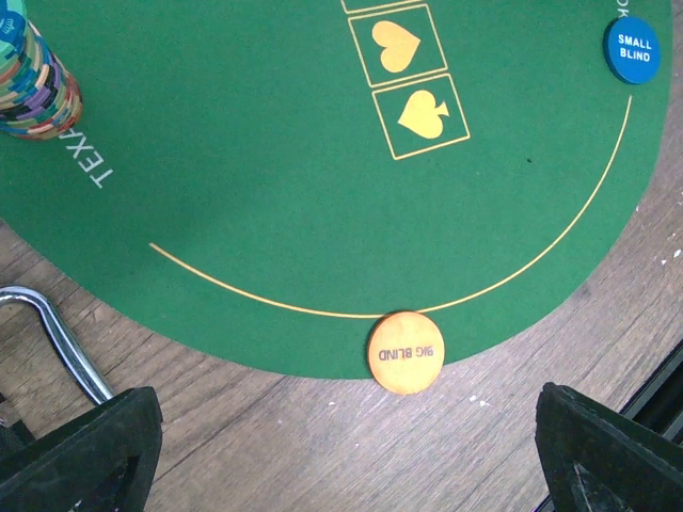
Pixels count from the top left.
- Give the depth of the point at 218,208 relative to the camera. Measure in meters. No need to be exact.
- 0.22 meters
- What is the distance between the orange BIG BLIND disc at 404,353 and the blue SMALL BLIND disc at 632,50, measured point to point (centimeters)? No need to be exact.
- 28 centimeters
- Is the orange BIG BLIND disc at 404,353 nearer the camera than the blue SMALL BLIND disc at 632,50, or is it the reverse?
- the orange BIG BLIND disc
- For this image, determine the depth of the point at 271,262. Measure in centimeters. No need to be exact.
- 23 centimeters
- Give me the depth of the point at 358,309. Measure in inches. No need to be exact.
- 10 inches
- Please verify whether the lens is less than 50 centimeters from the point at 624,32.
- yes
